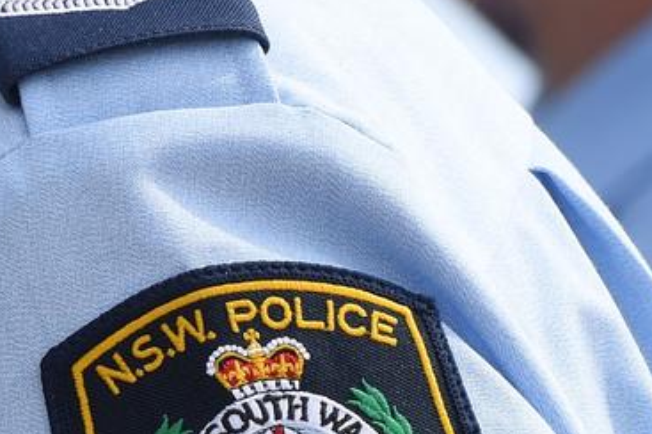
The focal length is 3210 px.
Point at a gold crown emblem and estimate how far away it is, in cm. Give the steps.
Pixel: (258, 365)
Edges: (206, 370), (310, 358)
Apparent span = √((310 - 206)² + (370 - 358)²) = 105 px
Real span ≈ 2.1 cm
Depth = focal length × real span / apparent span = 3210 × 2.1 / 105 = 64.2 cm
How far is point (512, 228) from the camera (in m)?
0.731
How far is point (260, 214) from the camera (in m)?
0.683
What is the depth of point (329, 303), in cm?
67.1
